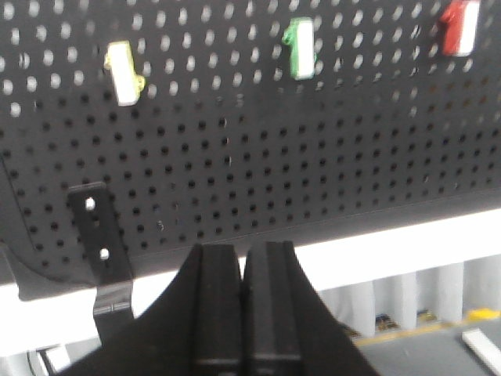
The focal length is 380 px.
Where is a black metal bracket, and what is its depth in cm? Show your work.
Location: (91, 204)
Edge pixels: (89, 264), (126, 256)
Apparent size = √((126 - 89)² + (264 - 256)²) = 38 px
True size ≈ 3.0 cm
Depth = focal length · true size / apparent size = 380 · 3.0 / 38 = 30.0 cm
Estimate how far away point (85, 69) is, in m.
0.267
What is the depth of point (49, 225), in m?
0.300
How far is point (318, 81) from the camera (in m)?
0.294
